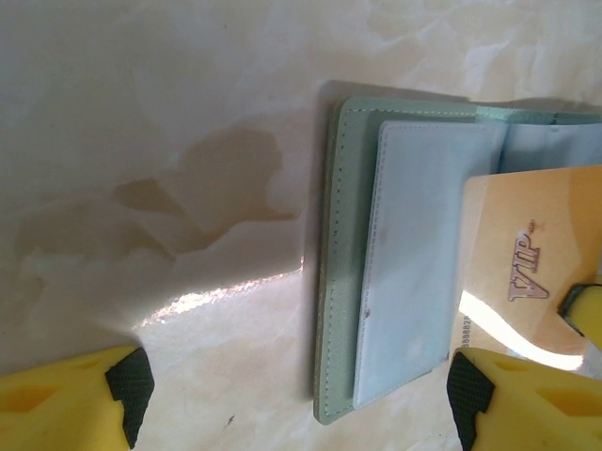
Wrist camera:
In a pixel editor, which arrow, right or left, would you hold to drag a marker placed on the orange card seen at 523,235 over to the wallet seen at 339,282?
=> left
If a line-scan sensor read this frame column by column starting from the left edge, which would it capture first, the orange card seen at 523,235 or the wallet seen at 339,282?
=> the wallet
